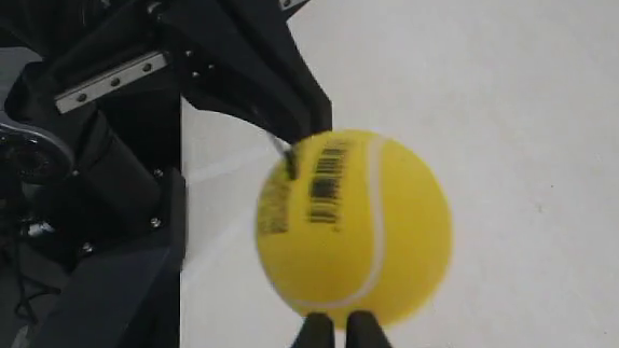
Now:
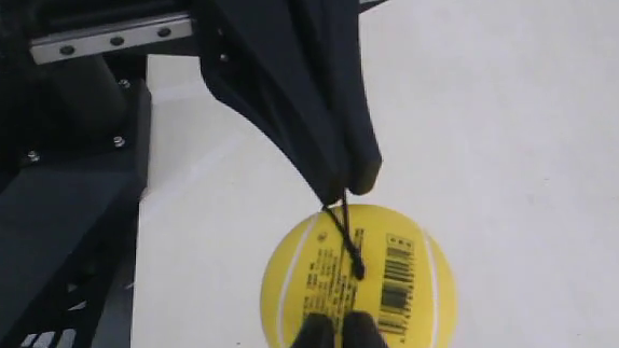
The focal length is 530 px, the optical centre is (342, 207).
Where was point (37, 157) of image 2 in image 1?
[90, 248]
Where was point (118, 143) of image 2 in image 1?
[154, 224]
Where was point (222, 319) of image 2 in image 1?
out of view
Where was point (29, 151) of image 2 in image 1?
[83, 243]
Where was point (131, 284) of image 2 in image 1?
out of view
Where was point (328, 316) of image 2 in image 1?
moved
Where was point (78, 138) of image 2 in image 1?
[121, 226]
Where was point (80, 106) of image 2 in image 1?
[117, 197]
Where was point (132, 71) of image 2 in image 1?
[162, 161]
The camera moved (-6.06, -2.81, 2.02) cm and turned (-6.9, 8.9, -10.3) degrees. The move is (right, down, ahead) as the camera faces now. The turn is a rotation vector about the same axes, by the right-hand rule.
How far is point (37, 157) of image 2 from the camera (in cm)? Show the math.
Match in image 1: (90, 248)
Lens distortion: small
Corrected for the turn = (90, 248) rotated by (6.9, -8.9, 10.3) degrees = (-18, 127)
Disparity in x = -18 - 37 = -55 px
Pixels from centre = -18 - 342 = -360 px
Depth = (focal length * move right - pixels from centre * move ahead) / disparity = (530 * (-6.06) - (-360) * 2.02) / (-55) = (-3211.8 - (-727.2)) / (-55) = -2484.6 / (-55) = 45.2 cm
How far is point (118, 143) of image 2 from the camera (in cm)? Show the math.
Match in image 1: (154, 224)
Lens distortion: small
Corrected for the turn = (154, 224) rotated by (6.9, -8.9, 10.3) degrees = (60, 115)
Disparity in x = 60 - 118 = -58 px
Pixels from centre = 60 - 342 = -282 px
Depth = (focal length * move right - pixels from centre * move ahead) / disparity = (530 * (-6.06) - (-282) * 2.02) / (-58) = (-3211.8 - (-569.64)) / (-58) = -2642.16 / (-58) = 45.6 cm
